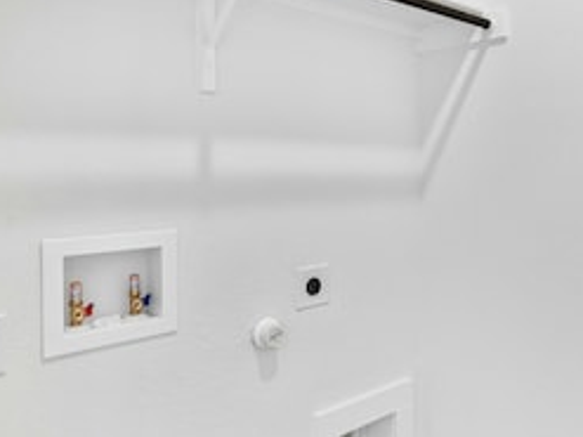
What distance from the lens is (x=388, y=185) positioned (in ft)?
5.78

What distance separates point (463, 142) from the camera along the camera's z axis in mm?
1686

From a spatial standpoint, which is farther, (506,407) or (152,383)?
(506,407)

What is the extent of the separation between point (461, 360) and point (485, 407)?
156 mm

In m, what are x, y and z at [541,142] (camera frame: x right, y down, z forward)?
(0.72, -0.22, 1.47)

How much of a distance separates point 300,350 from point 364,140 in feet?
2.09

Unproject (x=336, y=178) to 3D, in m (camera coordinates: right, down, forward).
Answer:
(0.15, -0.12, 1.64)

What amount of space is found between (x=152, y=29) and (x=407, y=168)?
2.93 ft

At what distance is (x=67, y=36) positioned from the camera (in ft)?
4.00

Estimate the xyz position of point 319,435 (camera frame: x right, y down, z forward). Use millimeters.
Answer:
(106, 608, 1658)

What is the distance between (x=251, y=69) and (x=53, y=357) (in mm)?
769

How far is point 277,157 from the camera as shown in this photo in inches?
59.7

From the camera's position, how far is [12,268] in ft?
3.94

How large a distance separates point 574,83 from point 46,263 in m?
1.32

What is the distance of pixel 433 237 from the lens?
1.82m

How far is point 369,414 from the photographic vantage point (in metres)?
1.76

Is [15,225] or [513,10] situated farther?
[513,10]

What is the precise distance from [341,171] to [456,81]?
48cm

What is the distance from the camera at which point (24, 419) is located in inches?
48.8

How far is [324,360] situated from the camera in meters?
1.66

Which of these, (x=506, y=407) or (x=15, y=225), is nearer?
(x=15, y=225)
